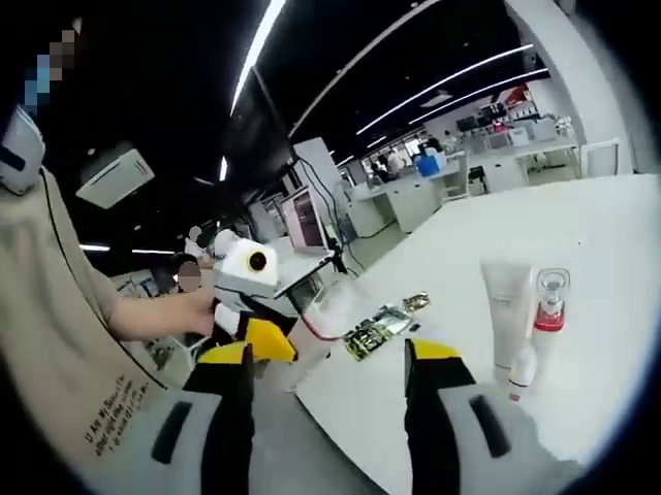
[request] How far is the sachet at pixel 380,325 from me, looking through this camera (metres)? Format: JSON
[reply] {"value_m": 0.466}
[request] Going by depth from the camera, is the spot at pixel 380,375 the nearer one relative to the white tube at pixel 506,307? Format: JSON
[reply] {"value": false}
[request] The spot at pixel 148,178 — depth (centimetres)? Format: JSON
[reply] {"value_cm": 211.0}
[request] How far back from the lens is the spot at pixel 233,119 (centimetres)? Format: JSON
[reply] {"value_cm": 71.3}
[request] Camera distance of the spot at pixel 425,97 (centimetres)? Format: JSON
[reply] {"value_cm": 385.6}
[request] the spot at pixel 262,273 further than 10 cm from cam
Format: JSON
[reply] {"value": true}
